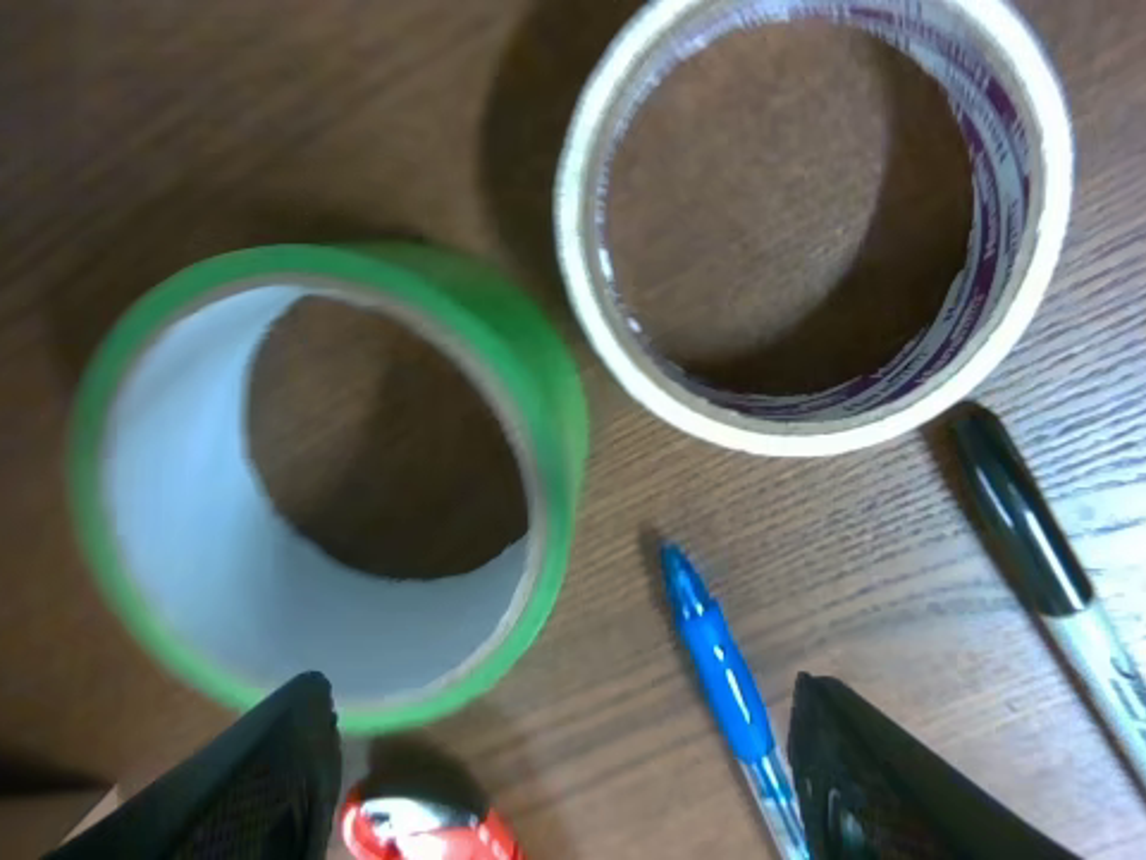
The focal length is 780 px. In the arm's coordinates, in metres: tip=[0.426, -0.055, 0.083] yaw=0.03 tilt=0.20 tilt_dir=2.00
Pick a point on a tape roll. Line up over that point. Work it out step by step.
Tape roll: at (965, 37)
Going straight down, the gripper lands at: (601, 486)
Gap right in the image ≈ 0.063 m
Gap up in the image ≈ 0.089 m
Image right, in the arm's axes = (cos(yaw), sin(yaw)) = (cos(0.03), sin(0.03)) = (1.000, 0.030)
Image up, in the arm's axes = (-sin(yaw), cos(yaw)) = (-0.030, 1.000)
Move = gap right × image right + gap up × image up = 0.063 × (1.000, 0.030) + 0.089 × (-0.030, 1.000) = (0.060, 0.091) m
Target = tip + move = (0.426, -0.055) + (0.060, 0.091) = (0.486, 0.036) m
Length of the move = √(0.060² + 0.091²) = 0.109 m
Already lined up (within 0.02 m)? 0.109 ≥ 0.02, so no
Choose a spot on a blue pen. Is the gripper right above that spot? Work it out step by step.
Blue pen: at (731, 693)
Going straight down, the gripper lands at: (601, 486)
Gap right in the image ≈ 0.032 m
Gap up in the image ≈ -0.048 m
Image right, in the arm's axes = (cos(yaw), sin(yaw)) = (cos(0.03), sin(0.03)) = (1.000, 0.030)
Image up, in the arm's axes = (-sin(yaw), cos(yaw)) = (-0.030, 1.000)
Move = gap right × image right + gap up × image up = 0.032 × (1.000, 0.030) + (-0.048) × (-0.030, 1.000) = (0.033, -0.047) m
Target = tip + move = (0.426, -0.055) + (0.033, -0.047) = (0.459, -0.102) m
Length of the move = √(0.033² + (-0.047)²) = 0.057 m
Lined up (within 0.02 m)? 0.057 ≥ 0.02, so no
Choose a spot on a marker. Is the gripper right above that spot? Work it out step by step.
Marker: at (1018, 517)
Going straight down, the gripper lands at: (601, 486)
Gap right in the image ≈ 0.090 m
Gap up in the image ≈ -0.002 m
Image right, in the arm's axes = (cos(yaw), sin(yaw)) = (cos(0.03), sin(0.03)) = (1.000, 0.030)
Image up, in the arm's axes = (-sin(yaw), cos(yaw)) = (-0.030, 1.000)
Move = gap right × image right + gap up × image up = 0.090 × (1.000, 0.030) + (-0.002) × (-0.030, 1.000) = (0.090, 0.001) m
Target = tip + move = (0.426, -0.055) + (0.090, 0.001) = (0.516, -0.054) m
Length of the move = √(0.090² + 0.001²) = 0.090 m
Lined up (within 0.02 m)? 0.090 ≥ 0.02, so no
